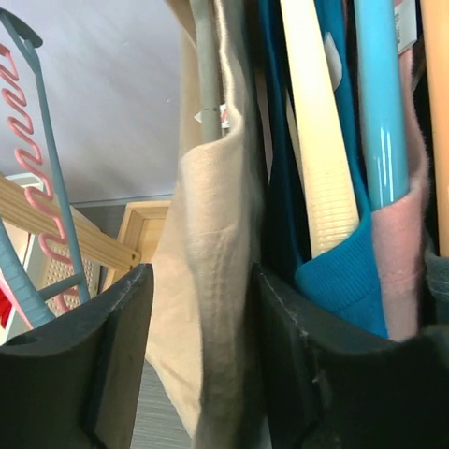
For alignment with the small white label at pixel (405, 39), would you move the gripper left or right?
Right.
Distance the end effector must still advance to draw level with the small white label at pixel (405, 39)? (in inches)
Approx. 1.4 inches.
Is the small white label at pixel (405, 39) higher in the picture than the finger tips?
Yes.
